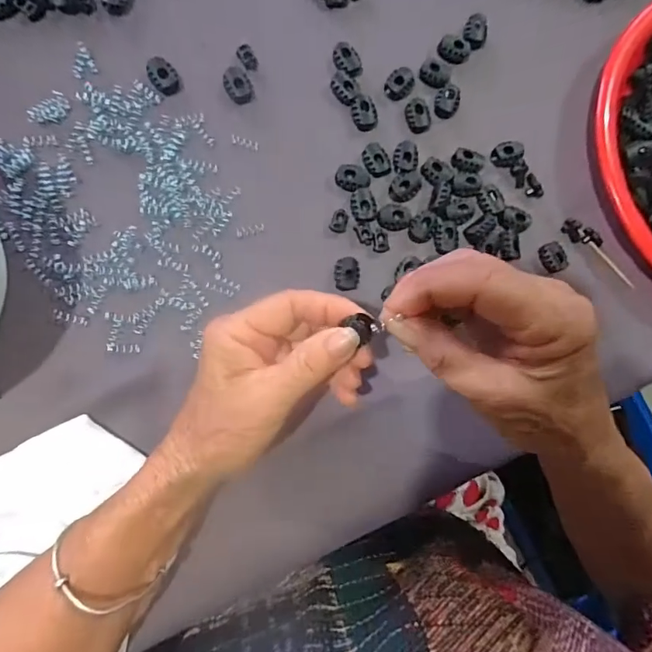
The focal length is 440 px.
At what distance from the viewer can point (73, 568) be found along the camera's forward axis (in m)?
0.216

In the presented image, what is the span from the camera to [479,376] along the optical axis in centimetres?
19.0

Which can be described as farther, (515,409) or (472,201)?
(472,201)

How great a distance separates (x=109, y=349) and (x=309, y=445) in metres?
0.143

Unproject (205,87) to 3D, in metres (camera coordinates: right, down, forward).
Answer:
(-0.082, -0.162, 0.299)

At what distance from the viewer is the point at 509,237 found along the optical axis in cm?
31.1

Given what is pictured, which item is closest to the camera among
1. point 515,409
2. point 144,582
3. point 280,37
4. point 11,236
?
point 515,409

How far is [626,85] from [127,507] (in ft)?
1.428

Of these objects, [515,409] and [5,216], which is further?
[5,216]

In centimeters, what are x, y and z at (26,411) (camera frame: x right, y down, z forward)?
(-18.0, 5.1, 26.4)

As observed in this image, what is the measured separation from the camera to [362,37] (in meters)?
0.318

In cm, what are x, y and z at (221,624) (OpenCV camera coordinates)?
(-6.6, 18.7, 27.7)

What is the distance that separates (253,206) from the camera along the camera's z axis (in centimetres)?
29.7

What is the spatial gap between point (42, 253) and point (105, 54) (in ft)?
0.453

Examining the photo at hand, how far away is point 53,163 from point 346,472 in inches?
10.80

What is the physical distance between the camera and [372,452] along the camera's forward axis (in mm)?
298

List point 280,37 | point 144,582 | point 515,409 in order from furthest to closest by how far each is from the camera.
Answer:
1. point 280,37
2. point 144,582
3. point 515,409

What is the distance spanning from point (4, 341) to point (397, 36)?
0.337 m

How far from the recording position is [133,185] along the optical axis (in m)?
0.281

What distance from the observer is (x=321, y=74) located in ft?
1.015

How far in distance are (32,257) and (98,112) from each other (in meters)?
0.101

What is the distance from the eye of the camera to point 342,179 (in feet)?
0.982

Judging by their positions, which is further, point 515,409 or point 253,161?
point 253,161
